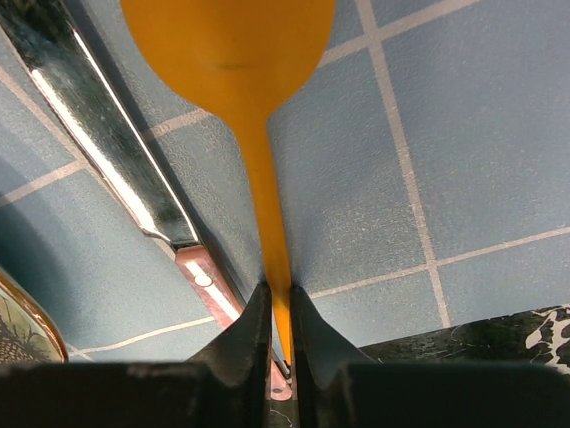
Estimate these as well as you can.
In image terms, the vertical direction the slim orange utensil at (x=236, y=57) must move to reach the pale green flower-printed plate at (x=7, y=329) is down.
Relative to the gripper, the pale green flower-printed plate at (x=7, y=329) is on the left.
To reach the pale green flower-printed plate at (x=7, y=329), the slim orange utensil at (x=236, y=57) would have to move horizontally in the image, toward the left.
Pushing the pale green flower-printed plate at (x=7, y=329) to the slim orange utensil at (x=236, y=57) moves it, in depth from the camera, closer
